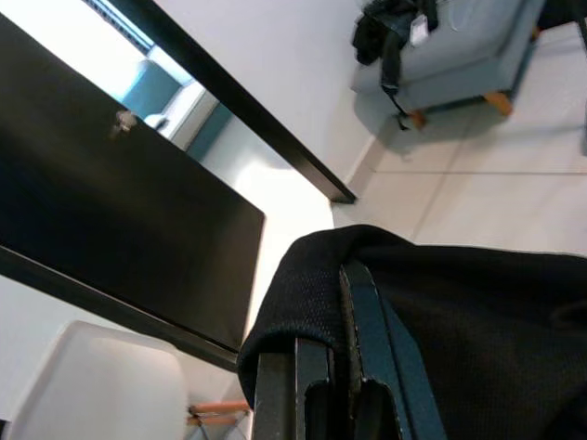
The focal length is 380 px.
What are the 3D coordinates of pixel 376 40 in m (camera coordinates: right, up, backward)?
(0.256, 0.556, -1.149)

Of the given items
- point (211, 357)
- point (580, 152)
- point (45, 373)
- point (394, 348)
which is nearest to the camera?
point (394, 348)

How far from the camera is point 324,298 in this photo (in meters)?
0.08

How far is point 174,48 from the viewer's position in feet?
3.56

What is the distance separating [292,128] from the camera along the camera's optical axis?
124.0 cm

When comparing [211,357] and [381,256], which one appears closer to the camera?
[381,256]

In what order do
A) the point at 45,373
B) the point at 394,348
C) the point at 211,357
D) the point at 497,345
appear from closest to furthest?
the point at 394,348
the point at 497,345
the point at 45,373
the point at 211,357

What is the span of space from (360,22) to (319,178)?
528 millimetres

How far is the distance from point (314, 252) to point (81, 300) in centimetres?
114.9

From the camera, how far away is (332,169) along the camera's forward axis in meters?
1.34

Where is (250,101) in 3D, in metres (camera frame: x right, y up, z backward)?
(-0.137, 0.372, -1.173)

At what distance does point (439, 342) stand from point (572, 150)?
108.2 cm

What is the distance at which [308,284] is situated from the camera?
8.4 centimetres

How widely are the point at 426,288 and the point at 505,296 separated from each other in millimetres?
23

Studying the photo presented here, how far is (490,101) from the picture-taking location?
3.636 ft

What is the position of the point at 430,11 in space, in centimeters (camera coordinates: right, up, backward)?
(39.3, 60.0, -106.6)

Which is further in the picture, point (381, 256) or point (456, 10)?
point (456, 10)

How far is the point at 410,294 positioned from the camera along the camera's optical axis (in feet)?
0.36

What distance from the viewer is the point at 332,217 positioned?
1491 millimetres

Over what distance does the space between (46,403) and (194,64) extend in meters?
0.92

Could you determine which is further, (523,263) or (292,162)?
(292,162)

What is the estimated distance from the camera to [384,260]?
11.7 centimetres

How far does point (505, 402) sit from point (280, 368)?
52 mm
